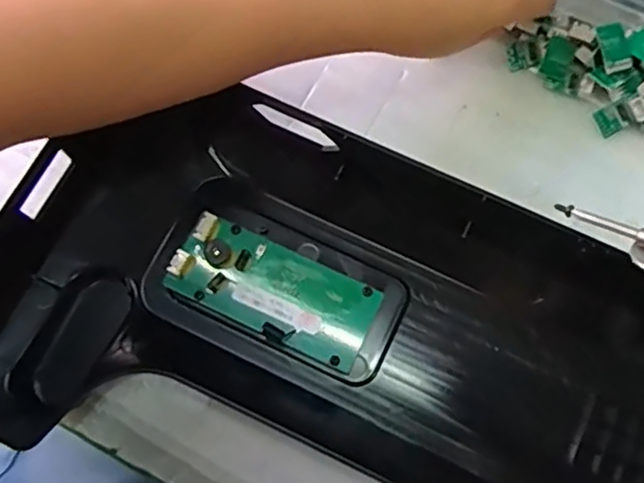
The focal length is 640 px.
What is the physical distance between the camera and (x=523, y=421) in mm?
329

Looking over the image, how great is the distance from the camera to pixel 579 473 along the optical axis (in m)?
0.317

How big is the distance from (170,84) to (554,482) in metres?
0.267

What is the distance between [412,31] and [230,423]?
0.219m

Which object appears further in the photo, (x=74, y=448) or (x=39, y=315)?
(x=74, y=448)

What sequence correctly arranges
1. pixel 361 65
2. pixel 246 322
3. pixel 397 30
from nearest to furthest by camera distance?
pixel 397 30 < pixel 246 322 < pixel 361 65

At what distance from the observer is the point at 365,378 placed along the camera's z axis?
0.333 meters

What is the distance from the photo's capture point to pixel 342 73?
0.380 metres

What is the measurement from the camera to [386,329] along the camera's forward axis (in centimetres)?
33.8

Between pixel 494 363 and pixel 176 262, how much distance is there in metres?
0.178

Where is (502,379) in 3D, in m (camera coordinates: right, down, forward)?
(0.096, 0.074, 0.337)

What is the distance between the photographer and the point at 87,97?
0.271 meters

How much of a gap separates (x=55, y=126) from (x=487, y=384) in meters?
0.243

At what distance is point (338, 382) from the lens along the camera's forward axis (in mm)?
333

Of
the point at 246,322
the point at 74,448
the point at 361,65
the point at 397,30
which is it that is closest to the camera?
the point at 397,30

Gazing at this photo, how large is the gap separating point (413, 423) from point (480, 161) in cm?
15.5

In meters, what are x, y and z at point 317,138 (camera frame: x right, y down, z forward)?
(-0.002, -0.053, 0.325)

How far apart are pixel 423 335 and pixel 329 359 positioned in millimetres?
52

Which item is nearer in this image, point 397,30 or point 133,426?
point 397,30

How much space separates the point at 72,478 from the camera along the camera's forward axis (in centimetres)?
52.6

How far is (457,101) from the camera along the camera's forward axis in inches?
14.95

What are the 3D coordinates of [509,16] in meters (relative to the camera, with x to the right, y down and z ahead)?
(0.095, -0.114, 0.321)

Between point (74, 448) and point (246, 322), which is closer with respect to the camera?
point (246, 322)
